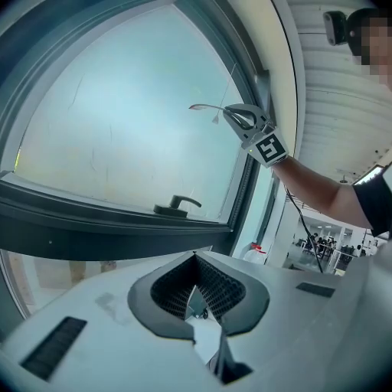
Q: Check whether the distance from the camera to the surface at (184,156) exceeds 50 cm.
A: No.
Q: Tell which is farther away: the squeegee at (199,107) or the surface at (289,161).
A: squeegee at (199,107)
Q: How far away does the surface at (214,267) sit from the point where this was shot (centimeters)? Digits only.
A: 7.9
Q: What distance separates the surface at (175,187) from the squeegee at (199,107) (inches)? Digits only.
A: 11.4
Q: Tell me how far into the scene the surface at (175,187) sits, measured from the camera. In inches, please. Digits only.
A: 13.8
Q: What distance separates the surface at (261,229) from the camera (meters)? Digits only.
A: 1.895
